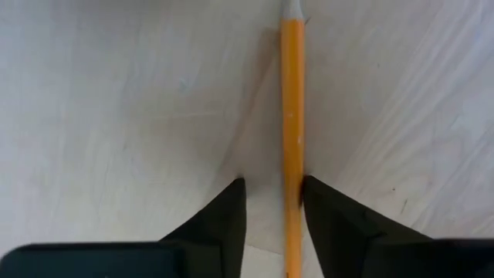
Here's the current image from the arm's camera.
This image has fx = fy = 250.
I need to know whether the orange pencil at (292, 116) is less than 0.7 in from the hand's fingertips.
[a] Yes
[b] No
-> b
